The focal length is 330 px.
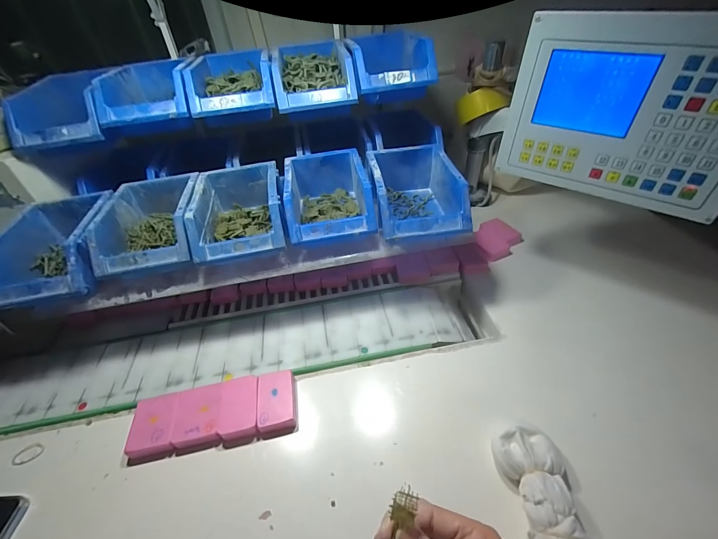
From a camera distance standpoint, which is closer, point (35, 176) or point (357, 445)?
point (357, 445)

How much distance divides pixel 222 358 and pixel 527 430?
39.9 centimetres

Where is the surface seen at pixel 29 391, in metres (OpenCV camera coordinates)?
(-0.460, 0.170, 0.462)

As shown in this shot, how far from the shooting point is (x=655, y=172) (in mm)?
381

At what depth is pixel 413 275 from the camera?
57.3 cm

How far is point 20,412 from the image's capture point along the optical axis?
1.440 feet

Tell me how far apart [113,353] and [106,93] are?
382 mm

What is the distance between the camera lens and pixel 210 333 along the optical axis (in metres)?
0.516

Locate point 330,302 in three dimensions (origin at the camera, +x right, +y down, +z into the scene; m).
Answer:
(-0.047, 0.055, 0.552)

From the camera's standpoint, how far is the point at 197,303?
0.579 metres

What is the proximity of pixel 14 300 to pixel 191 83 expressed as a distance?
0.368 meters

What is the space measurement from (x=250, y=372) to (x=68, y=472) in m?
0.218

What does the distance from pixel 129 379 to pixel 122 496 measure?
0.497ft

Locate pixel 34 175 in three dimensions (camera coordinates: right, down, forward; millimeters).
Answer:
(-495, -143, 505)

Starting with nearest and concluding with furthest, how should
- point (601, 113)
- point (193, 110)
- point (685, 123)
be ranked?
point (685, 123) → point (601, 113) → point (193, 110)

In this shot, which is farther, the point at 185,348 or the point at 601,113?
the point at 185,348

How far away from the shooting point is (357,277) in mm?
584

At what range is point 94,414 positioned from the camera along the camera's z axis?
433 mm

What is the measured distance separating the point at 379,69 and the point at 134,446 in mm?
704

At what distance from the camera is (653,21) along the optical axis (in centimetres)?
33.1

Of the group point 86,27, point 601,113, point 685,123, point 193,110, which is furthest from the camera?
point 86,27

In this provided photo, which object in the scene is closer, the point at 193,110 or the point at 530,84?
the point at 530,84

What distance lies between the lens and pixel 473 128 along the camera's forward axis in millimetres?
666
